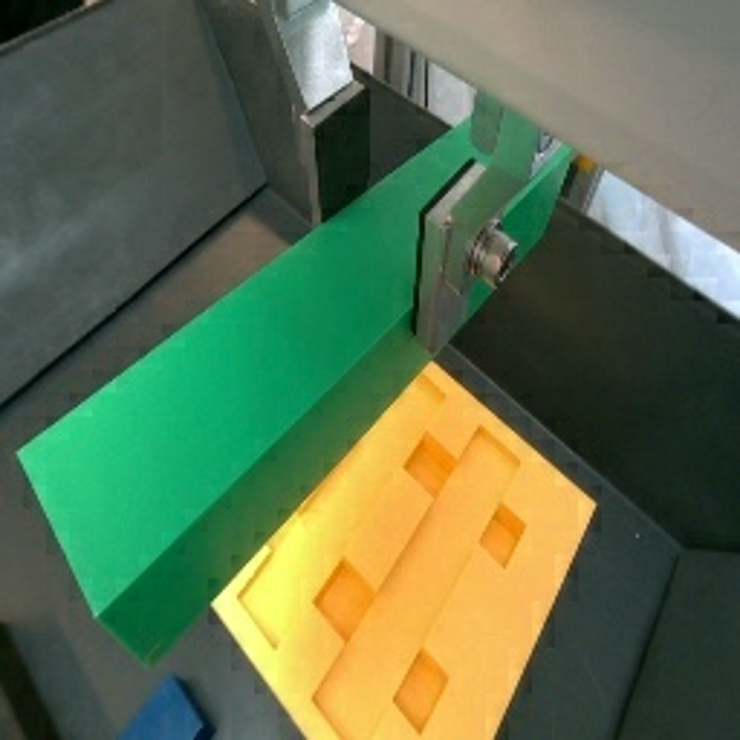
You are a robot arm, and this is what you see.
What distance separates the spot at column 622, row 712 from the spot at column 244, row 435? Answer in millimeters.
Somewhere around 371 mm.

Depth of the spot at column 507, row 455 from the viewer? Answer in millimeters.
The camera is 371 mm from the spot at column 507, row 455.

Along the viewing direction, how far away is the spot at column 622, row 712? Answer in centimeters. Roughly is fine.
That's 34 cm.

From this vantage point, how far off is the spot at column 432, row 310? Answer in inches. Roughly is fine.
5 in from the camera.

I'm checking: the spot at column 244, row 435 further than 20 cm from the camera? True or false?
False

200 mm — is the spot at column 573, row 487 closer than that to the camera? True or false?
False

